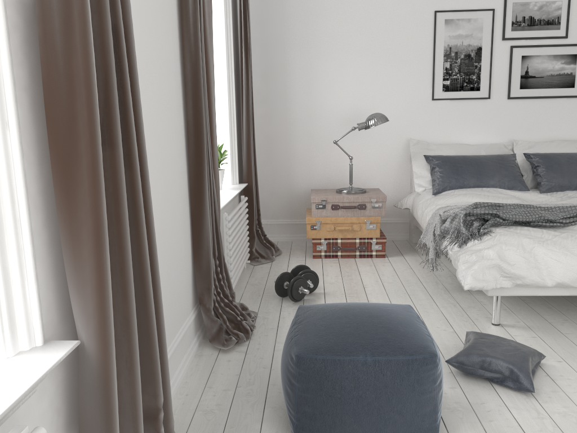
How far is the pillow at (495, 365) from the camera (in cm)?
236.6
